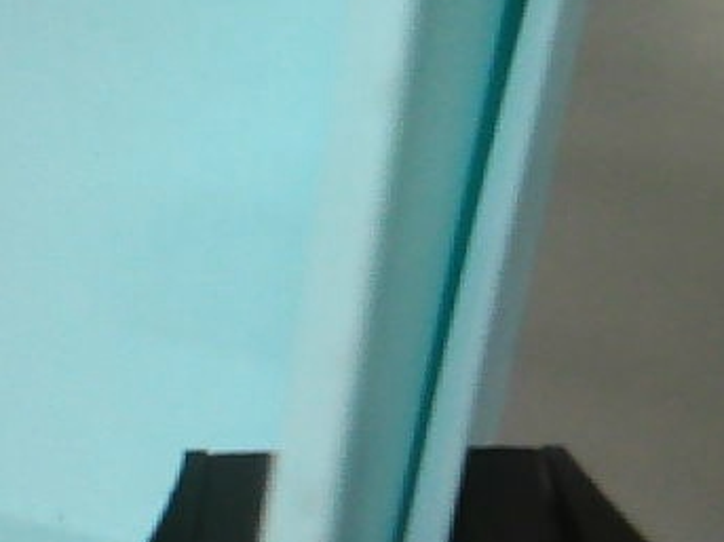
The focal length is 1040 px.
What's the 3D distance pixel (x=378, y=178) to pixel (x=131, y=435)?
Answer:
About 5.5 inches.
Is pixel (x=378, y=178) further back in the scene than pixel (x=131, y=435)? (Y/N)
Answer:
N.
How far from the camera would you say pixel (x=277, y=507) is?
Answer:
About 2.9 inches.
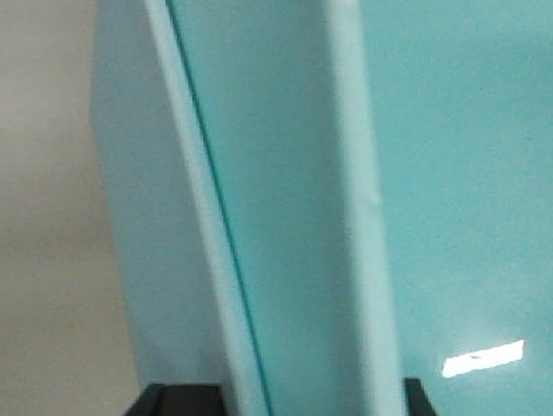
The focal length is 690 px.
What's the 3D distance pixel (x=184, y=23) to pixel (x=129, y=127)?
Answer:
About 2.2 inches.
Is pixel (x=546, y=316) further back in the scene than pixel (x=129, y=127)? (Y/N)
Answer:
Y.
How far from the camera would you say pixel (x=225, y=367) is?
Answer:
About 3.9 inches.
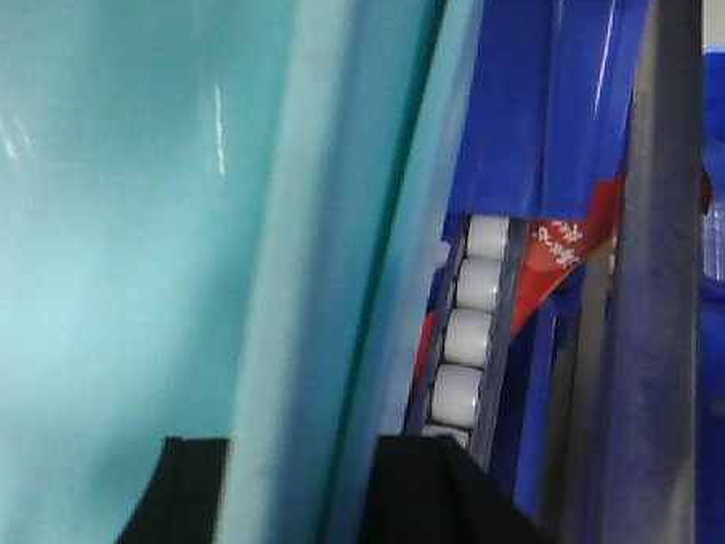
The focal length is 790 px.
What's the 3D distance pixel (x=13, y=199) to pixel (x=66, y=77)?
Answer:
About 1.4 inches.
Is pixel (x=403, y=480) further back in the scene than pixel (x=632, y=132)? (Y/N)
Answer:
N.
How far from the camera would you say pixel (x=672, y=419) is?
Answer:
About 14.2 inches.
